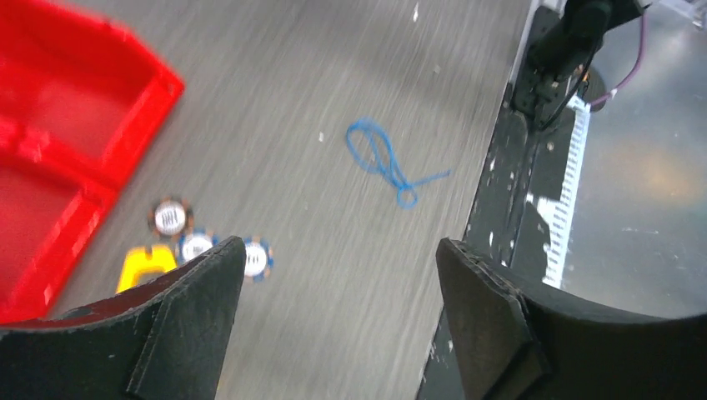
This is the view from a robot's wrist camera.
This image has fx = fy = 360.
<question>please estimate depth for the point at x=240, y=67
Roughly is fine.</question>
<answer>403 millimeters.</answer>
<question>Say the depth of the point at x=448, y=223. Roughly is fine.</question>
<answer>406 millimeters.</answer>
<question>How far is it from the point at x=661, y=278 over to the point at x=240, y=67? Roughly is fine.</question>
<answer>571 millimeters.</answer>
